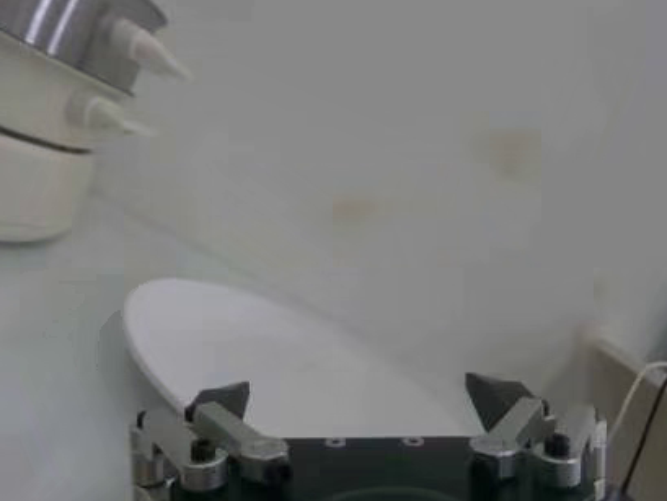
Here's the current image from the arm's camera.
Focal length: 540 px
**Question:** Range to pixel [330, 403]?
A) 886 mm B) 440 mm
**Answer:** B) 440 mm

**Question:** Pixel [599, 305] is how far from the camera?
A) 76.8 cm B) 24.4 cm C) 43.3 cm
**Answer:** A) 76.8 cm

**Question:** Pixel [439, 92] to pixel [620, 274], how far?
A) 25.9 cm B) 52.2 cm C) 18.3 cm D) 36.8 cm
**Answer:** D) 36.8 cm

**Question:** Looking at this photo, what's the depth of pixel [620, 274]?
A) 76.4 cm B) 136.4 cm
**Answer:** A) 76.4 cm

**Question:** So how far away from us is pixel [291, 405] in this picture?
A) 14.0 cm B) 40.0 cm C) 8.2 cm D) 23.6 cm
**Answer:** B) 40.0 cm

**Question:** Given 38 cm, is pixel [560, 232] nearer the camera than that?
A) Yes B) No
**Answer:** B) No

